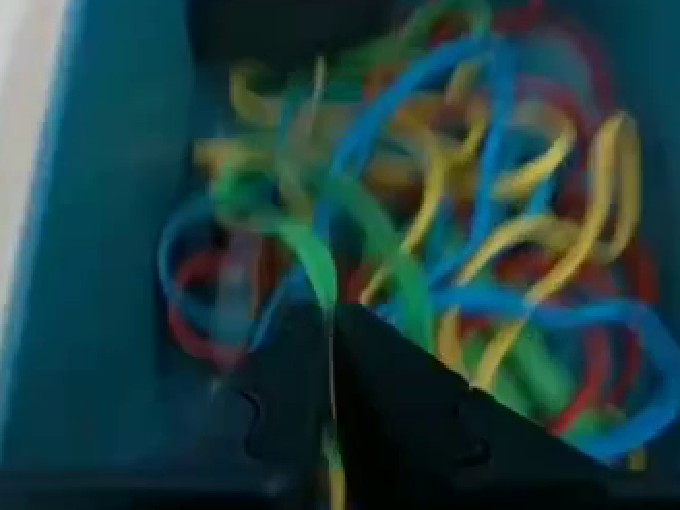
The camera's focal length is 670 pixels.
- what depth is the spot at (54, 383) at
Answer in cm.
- Roughly 11.4 centimetres from the viewpoint.
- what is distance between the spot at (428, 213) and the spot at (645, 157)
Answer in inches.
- Just about 2.5 inches.
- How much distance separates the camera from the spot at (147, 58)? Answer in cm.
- Roughly 14.9 centimetres from the viewpoint.
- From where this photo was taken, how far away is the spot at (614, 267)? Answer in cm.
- Depth: 17.9 centimetres.
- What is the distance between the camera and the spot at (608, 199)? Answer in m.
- Around 0.178 metres.
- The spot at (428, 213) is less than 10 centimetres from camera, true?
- no
